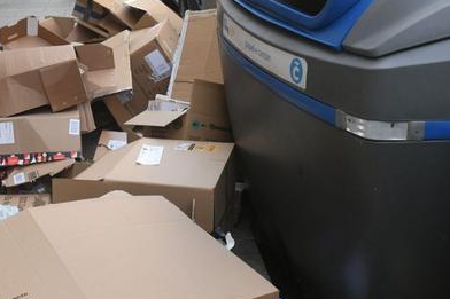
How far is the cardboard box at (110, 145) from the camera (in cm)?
414.5
